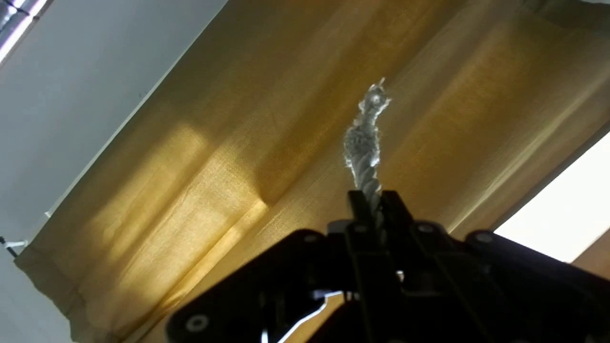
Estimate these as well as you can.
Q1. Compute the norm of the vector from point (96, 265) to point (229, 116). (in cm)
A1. 60.2

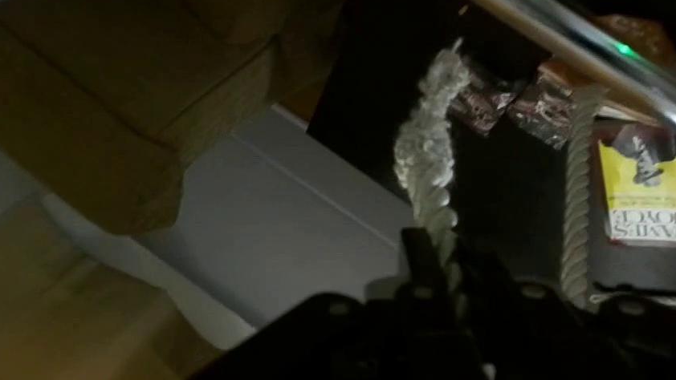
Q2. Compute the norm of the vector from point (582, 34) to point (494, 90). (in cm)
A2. 44.3

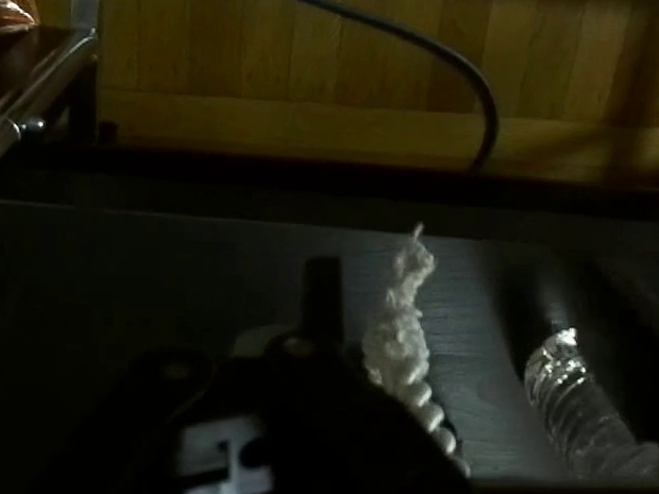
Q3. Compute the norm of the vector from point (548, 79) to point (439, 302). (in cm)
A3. 48.5

